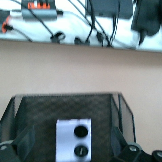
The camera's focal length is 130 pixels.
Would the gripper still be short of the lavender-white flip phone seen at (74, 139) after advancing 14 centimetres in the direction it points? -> No
